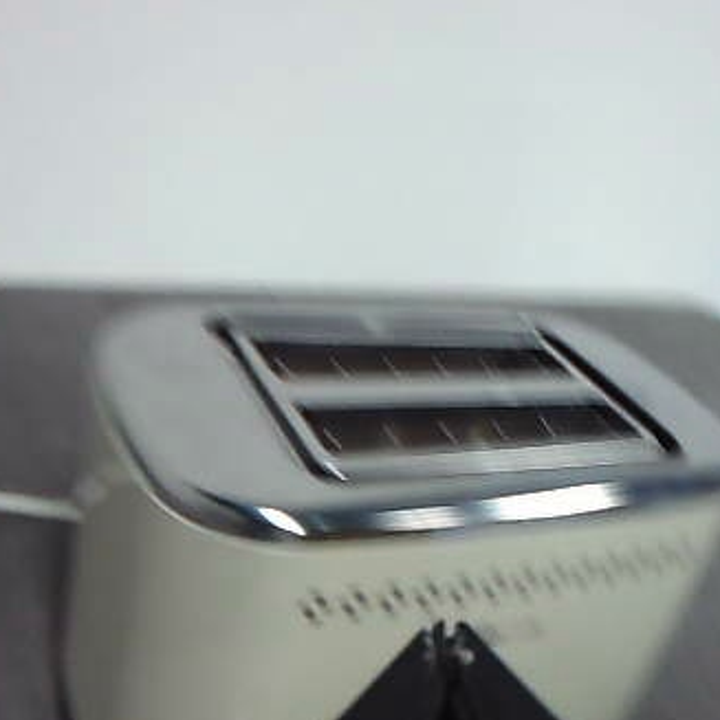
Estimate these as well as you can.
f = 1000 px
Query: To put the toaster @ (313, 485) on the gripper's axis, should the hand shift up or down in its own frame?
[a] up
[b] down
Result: b
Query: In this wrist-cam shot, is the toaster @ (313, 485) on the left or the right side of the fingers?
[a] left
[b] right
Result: a
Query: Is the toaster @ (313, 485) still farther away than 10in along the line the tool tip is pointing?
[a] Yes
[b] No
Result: b
